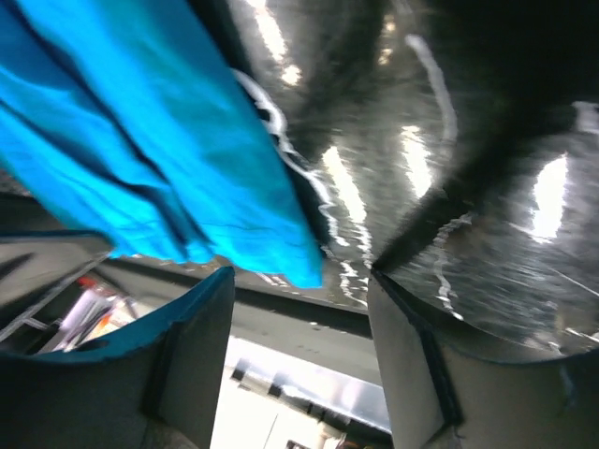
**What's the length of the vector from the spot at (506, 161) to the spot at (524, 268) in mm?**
approx 44 mm

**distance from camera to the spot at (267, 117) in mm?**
I'd estimate 97 mm.

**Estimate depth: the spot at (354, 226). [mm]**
The depth is 125 mm.

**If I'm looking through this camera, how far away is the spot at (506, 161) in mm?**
Close to 78 mm.

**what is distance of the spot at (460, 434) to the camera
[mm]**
About 66 mm from the camera.

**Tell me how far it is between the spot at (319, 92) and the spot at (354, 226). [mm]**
roughly 54 mm

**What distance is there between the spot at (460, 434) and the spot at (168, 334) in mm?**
Close to 63 mm.

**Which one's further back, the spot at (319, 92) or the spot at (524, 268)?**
The spot at (524, 268) lies farther out.

